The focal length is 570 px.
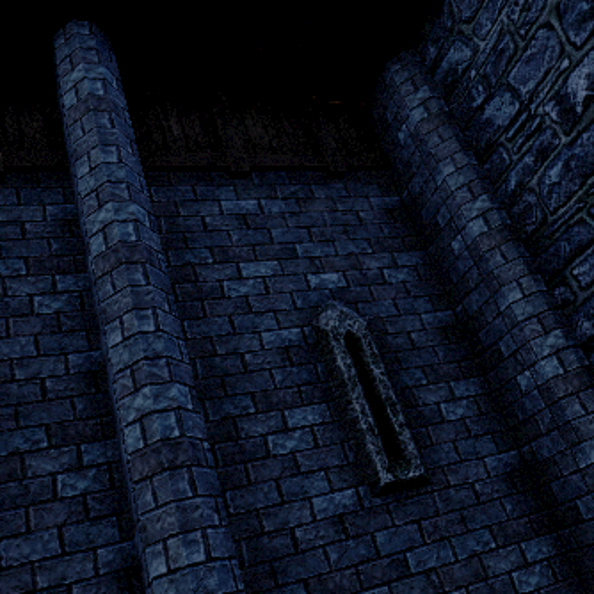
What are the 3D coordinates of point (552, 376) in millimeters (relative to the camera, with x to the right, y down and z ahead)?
(2125, 686, 4739)

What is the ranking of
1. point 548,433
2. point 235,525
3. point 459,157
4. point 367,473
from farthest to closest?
point 459,157 → point 548,433 → point 367,473 → point 235,525

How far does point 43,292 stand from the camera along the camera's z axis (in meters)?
4.59

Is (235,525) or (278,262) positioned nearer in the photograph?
(235,525)

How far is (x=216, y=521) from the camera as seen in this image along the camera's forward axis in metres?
3.20

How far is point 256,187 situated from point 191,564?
3942 millimetres

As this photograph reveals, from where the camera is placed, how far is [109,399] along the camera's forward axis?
4225 millimetres

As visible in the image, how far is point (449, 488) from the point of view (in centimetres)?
462

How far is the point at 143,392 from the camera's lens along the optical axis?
11.5 ft

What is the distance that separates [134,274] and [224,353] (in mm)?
1138

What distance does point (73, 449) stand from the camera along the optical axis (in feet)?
12.9

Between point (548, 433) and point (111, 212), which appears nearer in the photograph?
point (111, 212)

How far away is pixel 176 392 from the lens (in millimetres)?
3537

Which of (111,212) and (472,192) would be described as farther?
(472,192)

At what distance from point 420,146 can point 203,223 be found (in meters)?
2.44

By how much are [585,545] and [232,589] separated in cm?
309

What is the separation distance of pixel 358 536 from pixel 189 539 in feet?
5.33

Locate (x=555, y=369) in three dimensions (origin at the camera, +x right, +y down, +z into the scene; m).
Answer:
(2.15, 0.63, 4.75)

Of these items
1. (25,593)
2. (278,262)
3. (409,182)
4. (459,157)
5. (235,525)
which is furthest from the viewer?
(409,182)

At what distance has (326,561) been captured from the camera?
13.1ft

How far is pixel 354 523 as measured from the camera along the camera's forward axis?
421 cm

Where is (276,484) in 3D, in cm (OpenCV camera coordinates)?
(-16, 145, 421)

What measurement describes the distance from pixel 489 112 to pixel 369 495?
12.4ft
